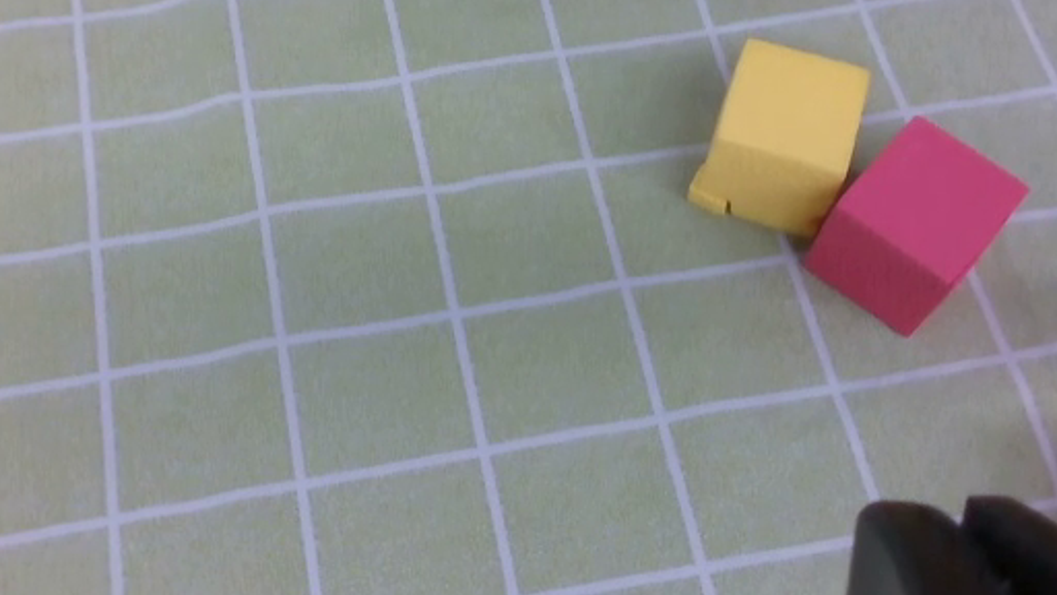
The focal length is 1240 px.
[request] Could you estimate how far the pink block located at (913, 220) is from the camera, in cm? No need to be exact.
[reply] 32
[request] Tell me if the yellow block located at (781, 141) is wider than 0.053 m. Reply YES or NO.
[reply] NO
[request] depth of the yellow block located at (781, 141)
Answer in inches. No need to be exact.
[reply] 13
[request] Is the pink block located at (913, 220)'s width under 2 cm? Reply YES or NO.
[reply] NO
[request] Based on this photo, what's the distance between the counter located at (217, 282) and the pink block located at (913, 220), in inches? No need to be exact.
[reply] 7
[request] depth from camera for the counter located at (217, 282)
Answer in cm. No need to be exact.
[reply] 36
